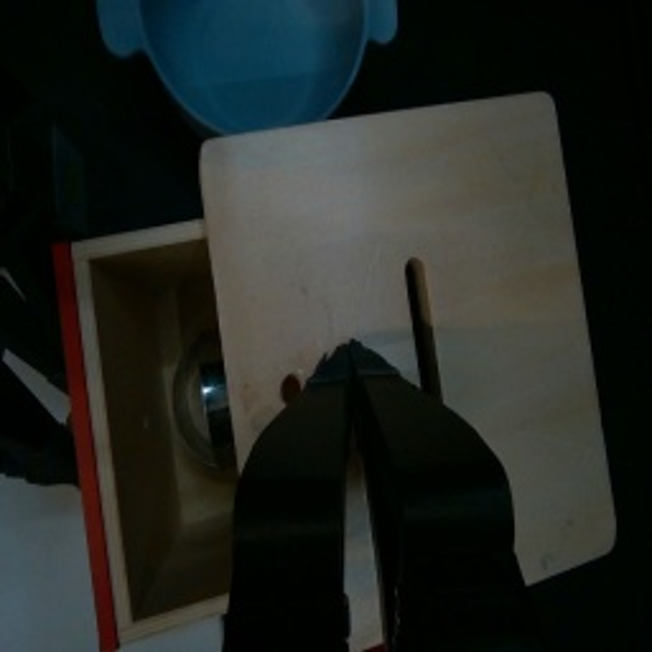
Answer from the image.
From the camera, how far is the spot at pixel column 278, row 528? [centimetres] 7.1
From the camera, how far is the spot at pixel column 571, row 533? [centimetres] 15.3
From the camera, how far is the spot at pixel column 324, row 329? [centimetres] 13.2
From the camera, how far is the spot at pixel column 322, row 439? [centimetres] 8.7
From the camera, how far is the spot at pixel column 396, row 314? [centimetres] 13.7
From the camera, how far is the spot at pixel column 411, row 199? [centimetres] 13.8
